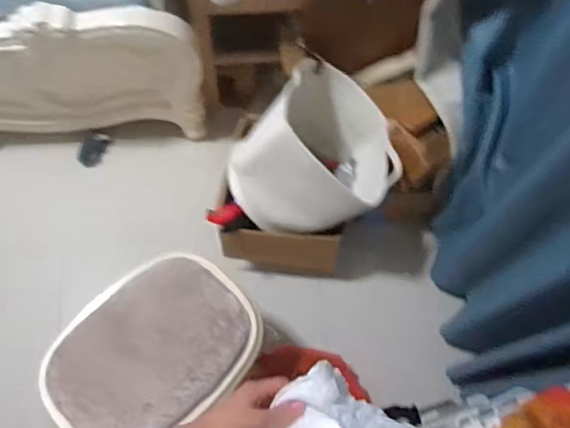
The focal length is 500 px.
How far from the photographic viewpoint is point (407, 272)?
1.62 m

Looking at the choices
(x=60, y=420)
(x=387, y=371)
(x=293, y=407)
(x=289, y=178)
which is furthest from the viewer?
(x=387, y=371)

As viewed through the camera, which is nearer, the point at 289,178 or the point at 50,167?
the point at 289,178

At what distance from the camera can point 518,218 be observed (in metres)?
1.06

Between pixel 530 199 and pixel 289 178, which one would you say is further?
pixel 289 178

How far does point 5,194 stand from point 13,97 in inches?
12.55

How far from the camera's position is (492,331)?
1.17 meters

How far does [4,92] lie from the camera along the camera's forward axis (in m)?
1.50

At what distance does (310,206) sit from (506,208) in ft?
1.47

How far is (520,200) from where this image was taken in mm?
1052

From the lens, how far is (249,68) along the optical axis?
1676 mm

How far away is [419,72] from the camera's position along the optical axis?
1204 mm

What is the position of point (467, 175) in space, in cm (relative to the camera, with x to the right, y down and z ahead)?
(46.0, -9.0, 128.2)

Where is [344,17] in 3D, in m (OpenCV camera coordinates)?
(0.179, -0.583, 1.593)

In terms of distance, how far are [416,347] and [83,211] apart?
45.52 inches

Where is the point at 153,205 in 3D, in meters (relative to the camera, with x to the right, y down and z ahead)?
(-0.446, -0.022, 1.707)

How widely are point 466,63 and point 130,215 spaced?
1.14 m

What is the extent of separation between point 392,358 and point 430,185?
483 mm

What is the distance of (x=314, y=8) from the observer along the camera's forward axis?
1.58 meters

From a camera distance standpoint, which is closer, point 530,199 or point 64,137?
point 530,199

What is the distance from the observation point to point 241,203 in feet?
4.35

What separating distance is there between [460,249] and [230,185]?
0.65 metres

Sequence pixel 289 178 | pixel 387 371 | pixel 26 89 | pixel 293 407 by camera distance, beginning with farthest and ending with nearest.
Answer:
pixel 26 89 → pixel 387 371 → pixel 289 178 → pixel 293 407
